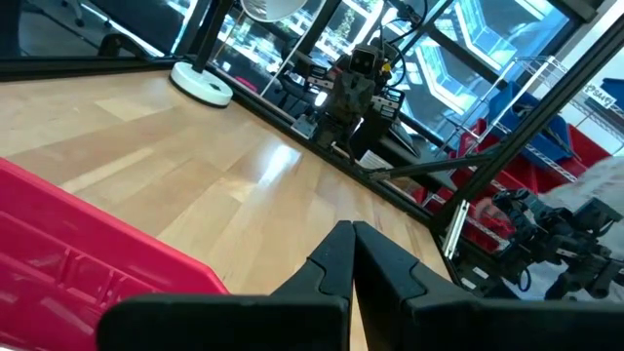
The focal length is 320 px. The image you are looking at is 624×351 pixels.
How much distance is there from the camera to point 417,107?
3.502m

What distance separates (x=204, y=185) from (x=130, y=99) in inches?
7.86

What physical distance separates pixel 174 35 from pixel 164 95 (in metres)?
3.267

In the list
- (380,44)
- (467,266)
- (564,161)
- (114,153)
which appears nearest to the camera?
(114,153)

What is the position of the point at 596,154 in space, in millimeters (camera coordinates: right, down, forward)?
(2246, -194, 2492)

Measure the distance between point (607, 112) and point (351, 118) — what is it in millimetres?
2550

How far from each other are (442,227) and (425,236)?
0.264 feet

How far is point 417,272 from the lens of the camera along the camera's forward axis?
2.67 inches

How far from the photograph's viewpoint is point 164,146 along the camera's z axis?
42.3 centimetres

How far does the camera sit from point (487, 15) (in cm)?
317.7

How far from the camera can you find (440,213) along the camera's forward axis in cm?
80.2

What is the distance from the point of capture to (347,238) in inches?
3.45

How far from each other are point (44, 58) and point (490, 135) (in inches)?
100.40

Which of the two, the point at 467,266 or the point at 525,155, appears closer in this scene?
the point at 467,266

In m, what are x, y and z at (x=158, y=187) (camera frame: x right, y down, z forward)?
(-0.175, 0.010, 0.352)

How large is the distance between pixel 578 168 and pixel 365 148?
211.7cm

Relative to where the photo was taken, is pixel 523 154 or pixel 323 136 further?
pixel 523 154

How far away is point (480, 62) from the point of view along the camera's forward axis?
329.9 cm

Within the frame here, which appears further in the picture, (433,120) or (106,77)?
(433,120)

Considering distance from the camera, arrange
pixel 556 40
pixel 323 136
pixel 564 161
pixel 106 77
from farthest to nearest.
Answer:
pixel 556 40, pixel 564 161, pixel 323 136, pixel 106 77

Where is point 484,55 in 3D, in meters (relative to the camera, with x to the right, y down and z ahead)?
(1.770, -1.293, 3.270)

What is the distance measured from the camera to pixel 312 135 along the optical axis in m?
0.783

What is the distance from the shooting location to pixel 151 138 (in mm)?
421
